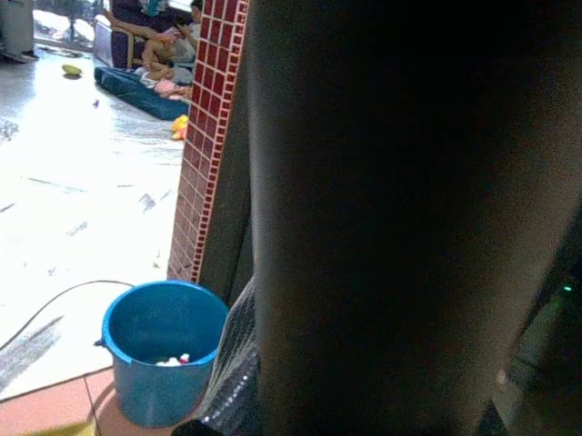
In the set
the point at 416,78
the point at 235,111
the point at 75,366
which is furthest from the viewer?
the point at 75,366

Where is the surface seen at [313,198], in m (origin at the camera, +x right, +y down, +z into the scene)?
(0.004, -0.003, 0.071)

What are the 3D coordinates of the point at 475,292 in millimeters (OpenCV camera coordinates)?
(35, 15, 71)

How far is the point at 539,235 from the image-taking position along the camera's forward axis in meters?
0.07

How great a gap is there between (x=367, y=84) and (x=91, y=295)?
1.23m

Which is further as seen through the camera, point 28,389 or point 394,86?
point 28,389

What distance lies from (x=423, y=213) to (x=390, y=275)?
0.01 metres

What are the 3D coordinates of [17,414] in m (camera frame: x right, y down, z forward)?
(-0.582, 0.426, 0.792)

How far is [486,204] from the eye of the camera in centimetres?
6.4

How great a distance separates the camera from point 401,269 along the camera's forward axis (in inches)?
2.79

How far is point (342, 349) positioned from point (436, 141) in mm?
49

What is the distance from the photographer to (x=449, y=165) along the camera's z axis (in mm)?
62

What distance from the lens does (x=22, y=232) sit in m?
1.25

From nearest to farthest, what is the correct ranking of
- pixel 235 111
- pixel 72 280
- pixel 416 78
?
pixel 416 78, pixel 235 111, pixel 72 280

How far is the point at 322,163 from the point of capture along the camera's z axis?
0.07 m

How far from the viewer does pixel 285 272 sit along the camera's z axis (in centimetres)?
8.4

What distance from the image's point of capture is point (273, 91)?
2.73 inches

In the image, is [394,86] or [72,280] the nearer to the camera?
[394,86]

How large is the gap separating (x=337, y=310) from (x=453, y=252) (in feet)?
0.09

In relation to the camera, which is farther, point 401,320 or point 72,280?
point 72,280

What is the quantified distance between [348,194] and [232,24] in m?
0.74

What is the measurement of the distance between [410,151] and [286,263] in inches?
1.42

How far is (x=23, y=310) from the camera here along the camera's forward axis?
3.283ft
